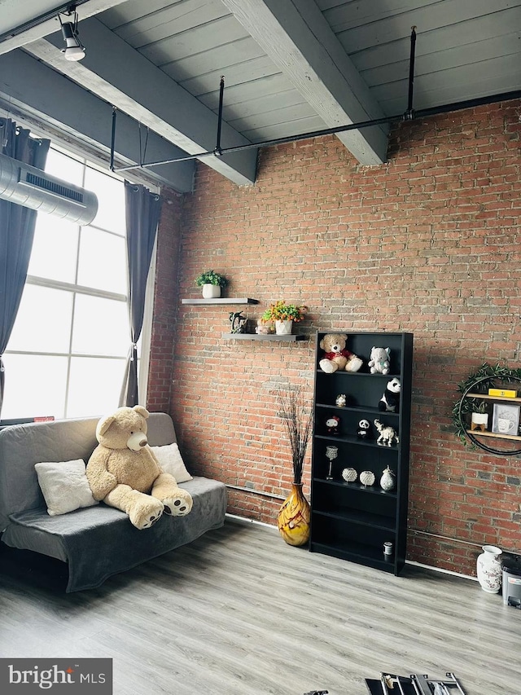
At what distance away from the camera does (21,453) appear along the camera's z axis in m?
3.58

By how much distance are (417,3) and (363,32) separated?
15.7 inches

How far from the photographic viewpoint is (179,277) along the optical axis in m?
5.48

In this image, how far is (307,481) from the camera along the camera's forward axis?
180 inches

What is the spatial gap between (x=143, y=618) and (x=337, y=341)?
2.56 meters

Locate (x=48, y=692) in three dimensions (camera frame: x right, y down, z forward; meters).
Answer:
(-0.97, 1.57, 2.19)

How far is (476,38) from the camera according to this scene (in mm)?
3125

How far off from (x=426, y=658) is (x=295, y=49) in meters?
3.61

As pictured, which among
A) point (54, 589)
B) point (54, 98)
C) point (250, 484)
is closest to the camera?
point (54, 589)

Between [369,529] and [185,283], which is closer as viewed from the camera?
[369,529]

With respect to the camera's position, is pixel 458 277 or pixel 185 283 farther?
pixel 185 283

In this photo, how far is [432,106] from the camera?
4.03 metres

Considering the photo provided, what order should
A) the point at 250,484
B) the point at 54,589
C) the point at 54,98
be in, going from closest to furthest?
the point at 54,589, the point at 54,98, the point at 250,484

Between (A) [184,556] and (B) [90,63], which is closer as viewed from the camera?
(B) [90,63]

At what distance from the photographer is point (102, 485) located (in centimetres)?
373

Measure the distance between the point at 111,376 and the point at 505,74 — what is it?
4209 millimetres

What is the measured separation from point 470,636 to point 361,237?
125 inches

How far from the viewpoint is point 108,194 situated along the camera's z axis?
187 inches

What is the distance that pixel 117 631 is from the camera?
2.78 meters

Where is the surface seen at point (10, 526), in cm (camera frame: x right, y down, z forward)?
(-176, 126, 338)

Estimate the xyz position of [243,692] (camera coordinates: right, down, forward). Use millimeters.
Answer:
(-82, 1685, 2350)

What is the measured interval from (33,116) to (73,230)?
3.13 feet

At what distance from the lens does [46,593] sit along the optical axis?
3121 mm
